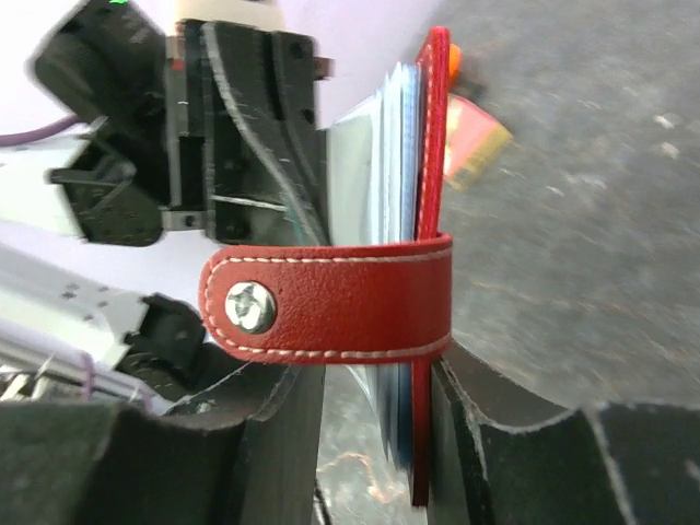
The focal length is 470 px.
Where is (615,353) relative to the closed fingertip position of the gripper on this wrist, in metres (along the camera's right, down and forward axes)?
(0.131, 0.030, 0.086)

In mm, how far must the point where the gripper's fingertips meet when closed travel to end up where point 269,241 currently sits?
85

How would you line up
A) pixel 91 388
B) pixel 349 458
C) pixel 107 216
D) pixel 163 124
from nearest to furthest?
pixel 163 124, pixel 107 216, pixel 349 458, pixel 91 388

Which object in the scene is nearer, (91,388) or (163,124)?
(163,124)

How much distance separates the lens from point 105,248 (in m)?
0.750

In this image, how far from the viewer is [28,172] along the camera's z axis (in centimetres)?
32.3

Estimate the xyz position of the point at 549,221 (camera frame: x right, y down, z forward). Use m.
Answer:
(0.137, -0.028, 0.316)

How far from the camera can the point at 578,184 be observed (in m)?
0.311

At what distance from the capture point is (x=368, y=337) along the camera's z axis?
3.36 inches

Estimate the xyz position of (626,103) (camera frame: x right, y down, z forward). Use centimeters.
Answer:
(18.9, -10.9, 31.3)

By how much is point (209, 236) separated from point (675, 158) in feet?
0.860

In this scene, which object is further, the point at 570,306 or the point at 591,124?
the point at 591,124

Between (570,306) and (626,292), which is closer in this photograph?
(626,292)

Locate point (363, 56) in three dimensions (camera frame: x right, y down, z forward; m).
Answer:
(0.023, -0.333, 0.763)

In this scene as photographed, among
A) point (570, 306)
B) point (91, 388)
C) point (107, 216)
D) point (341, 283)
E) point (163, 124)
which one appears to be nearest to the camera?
point (341, 283)

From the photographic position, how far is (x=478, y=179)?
0.405 meters

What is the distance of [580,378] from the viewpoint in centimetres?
24.4

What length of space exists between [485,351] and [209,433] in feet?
0.926

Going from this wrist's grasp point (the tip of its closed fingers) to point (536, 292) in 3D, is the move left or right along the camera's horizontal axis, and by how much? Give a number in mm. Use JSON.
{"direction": "right", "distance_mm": 113}

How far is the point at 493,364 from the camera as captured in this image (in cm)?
29.3

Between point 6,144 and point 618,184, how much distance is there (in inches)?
16.08

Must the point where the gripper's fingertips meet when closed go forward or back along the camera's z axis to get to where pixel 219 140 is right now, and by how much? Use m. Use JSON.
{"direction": "forward", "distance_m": 0.071}

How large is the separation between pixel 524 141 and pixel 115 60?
11.68 inches

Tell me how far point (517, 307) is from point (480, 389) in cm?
23.5

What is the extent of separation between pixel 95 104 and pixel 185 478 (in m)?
0.294

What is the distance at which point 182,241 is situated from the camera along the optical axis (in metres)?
0.783

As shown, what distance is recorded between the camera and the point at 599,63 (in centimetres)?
35.4
